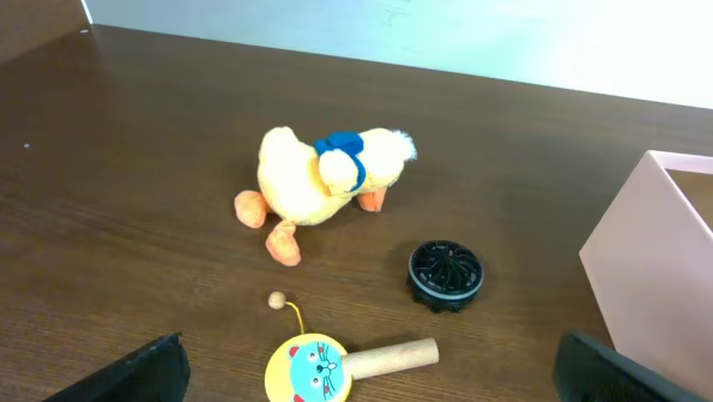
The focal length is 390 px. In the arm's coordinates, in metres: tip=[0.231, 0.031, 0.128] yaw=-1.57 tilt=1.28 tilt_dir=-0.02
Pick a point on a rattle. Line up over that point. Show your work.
Rattle: at (313, 370)
Going straight down, the gripper lands: below the image
Offset right in the image ≈ -0.024 m
Offset up in the image ≈ 0.056 m
Image right, in the arm's axes = (cos(yaw), sin(yaw)) = (cos(-1.57), sin(-1.57)) = (0.001, -1.000)
Image up, in the arm's axes = (-sin(yaw), cos(yaw)) = (1.000, 0.001)
Move = offset right * image right + offset up * image up = -0.024 * (0.001, -1.000) + 0.056 * (1.000, 0.001) = (0.056, 0.024) m
New position = tip + move = (0.231, 0.031) + (0.056, 0.024) = (0.287, 0.055) m
Length of the move = sqrt(0.056^2 + 0.024^2) = 0.061 m
Already lined up (within 0.02 m)? 0.061 >= 0.02, so no
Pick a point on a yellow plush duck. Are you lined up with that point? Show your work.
Yellow plush duck: at (315, 175)
Going straight down, the gripper lands: below the image
Offset right in the image ≈ -0.036 m
Offset up in the image ≈ 0.179 m
Image right, in the arm's axes = (cos(yaw), sin(yaw)) = (cos(-1.57), sin(-1.57)) = (0.001, -1.000)
Image up, in the arm's axes = (-sin(yaw), cos(yaw)) = (1.000, 0.001)
Move = offset right * image right + offset up * image up = -0.036 * (0.001, -1.000) + 0.179 * (1.000, 0.001) = (0.179, 0.036) m
New position = tip + move = (0.231, 0.031) + (0.179, 0.036) = (0.410, 0.067) m
Length of the move = sqrt(0.179^2 + 0.036^2) = 0.183 m
Lined up (within 0.02 m)? 0.183 >= 0.02, so no
